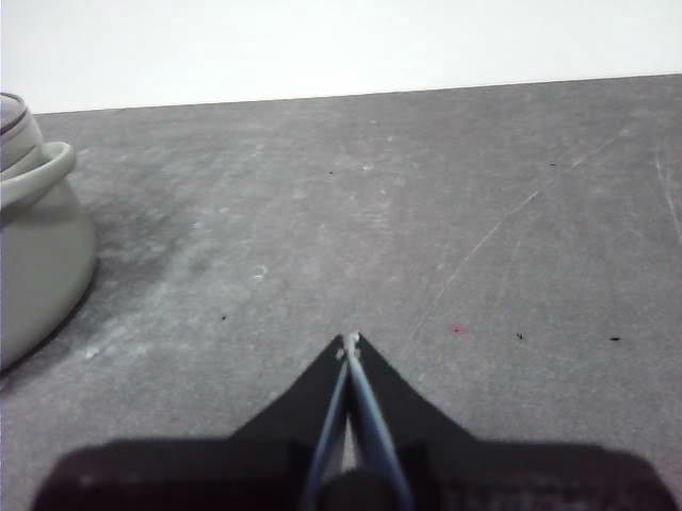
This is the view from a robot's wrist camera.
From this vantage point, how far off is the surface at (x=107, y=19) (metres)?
Maybe 0.749 metres.
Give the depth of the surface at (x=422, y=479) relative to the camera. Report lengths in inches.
Looks like 2.4 inches.
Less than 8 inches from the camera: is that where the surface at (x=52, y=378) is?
No
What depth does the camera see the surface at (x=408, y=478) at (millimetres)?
Roughly 68 millimetres from the viewpoint.
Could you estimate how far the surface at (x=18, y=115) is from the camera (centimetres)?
I'd say 30.6 centimetres.
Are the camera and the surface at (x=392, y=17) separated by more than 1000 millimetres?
No
